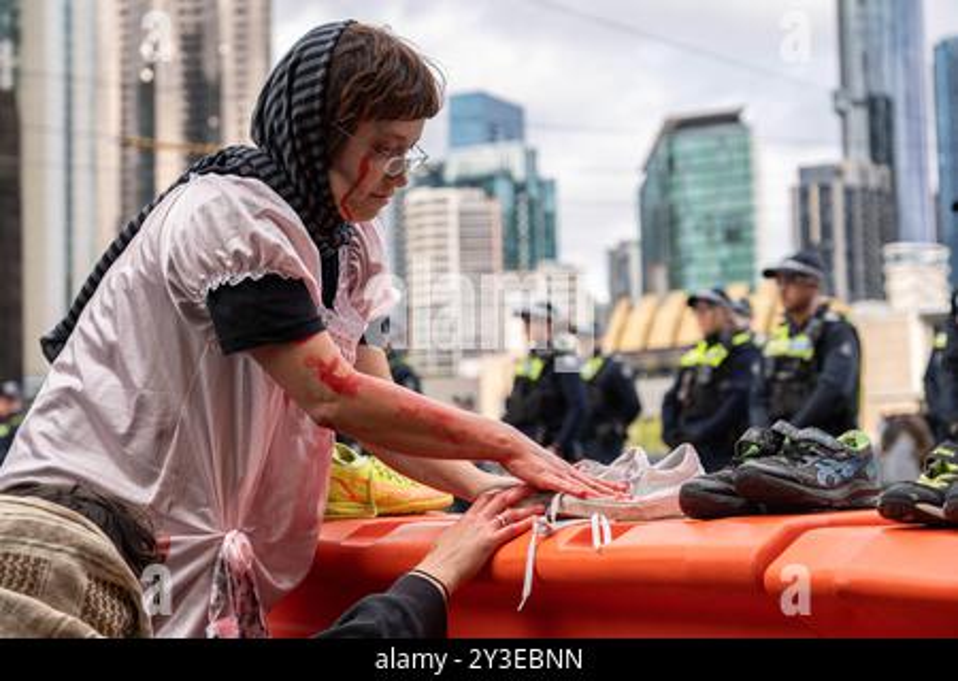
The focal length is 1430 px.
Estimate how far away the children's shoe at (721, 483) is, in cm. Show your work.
Edge pixels: (690, 517), (783, 436)
Actual size across the view ≈ 15.0 cm
Size in pixels = √((783 - 690)² + (517 - 436)²) = 123 px
Distance = focal length × actual size / size in pixels = 1430 × 15.0 / 123 = 174.4 cm
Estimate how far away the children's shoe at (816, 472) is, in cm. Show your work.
Edge pixels: (734, 469), (878, 469)
Actual size across the view ≈ 18.0 cm
Size in pixels = 878 - 734 = 144 px
Distance = focal length × actual size / size in pixels = 1430 × 18.0 / 144 = 178.8 cm
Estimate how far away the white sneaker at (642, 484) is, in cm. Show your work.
Edge pixels: (551, 511), (704, 469)
Actual size across the view ≈ 20.9 cm
Size in pixels = √((704 - 551)² + (511 - 469)²) = 159 px
Distance = focal length × actual size / size in pixels = 1430 × 20.9 / 159 = 188.0 cm
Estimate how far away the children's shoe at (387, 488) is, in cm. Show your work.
Edge pixels: (328, 481), (453, 499)
Actual size across the view ≈ 20.3 cm
Size in pixels = √((453 - 328)² + (499 - 481)²) = 126 px
Distance = focal length × actual size / size in pixels = 1430 × 20.3 / 126 = 230.4 cm
